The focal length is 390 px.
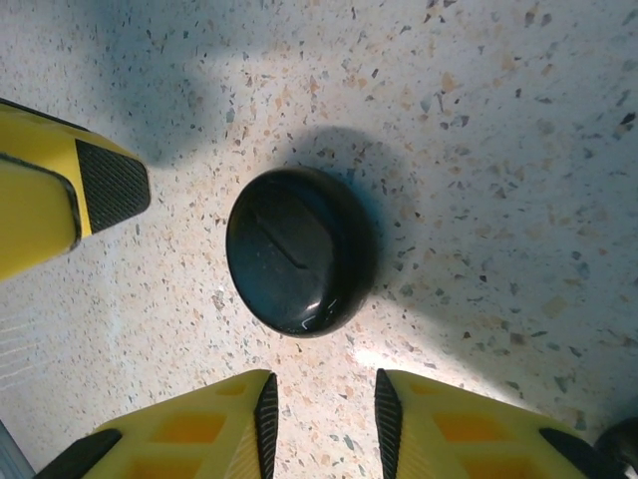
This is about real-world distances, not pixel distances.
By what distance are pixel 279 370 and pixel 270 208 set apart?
0.068m

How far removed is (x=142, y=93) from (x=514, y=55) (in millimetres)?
150

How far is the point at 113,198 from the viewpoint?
0.389ft

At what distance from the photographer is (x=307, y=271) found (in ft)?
0.330

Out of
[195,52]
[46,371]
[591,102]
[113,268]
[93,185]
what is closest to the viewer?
[591,102]

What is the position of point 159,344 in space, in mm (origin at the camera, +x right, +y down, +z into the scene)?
(-81, 51, 194)

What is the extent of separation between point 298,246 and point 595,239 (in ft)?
0.215

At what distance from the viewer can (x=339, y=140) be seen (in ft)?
0.368

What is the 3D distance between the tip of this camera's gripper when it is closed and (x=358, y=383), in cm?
3.2

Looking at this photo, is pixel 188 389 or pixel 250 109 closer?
pixel 250 109

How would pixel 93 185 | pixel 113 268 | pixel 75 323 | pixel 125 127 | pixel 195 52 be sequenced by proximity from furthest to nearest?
1. pixel 75 323
2. pixel 113 268
3. pixel 125 127
4. pixel 195 52
5. pixel 93 185

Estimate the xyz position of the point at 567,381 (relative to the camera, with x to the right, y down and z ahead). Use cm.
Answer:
(5.5, 3.1, 8.6)

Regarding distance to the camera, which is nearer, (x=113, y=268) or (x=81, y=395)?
(x=113, y=268)

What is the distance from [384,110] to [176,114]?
93mm

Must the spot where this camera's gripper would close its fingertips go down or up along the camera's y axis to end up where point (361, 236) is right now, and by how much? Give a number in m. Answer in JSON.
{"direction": "up", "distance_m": 0.037}

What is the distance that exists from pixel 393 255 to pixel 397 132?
0.108 ft

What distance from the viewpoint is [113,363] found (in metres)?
0.231

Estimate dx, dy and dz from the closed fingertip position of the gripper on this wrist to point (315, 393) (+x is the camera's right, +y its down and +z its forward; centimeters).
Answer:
(-0.3, 1.7, 4.1)

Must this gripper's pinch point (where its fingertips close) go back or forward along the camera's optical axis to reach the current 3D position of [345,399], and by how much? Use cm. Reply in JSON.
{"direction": "forward", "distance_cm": 3.3}

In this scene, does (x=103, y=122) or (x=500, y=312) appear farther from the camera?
(x=103, y=122)

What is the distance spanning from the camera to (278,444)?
150 millimetres

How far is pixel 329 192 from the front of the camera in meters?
0.099

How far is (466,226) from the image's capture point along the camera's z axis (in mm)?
94

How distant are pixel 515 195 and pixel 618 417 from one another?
0.168 feet

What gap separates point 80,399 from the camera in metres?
0.277

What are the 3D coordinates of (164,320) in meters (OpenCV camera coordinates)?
(-0.075, 0.037, 0.187)

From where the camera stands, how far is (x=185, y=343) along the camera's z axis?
0.585 ft
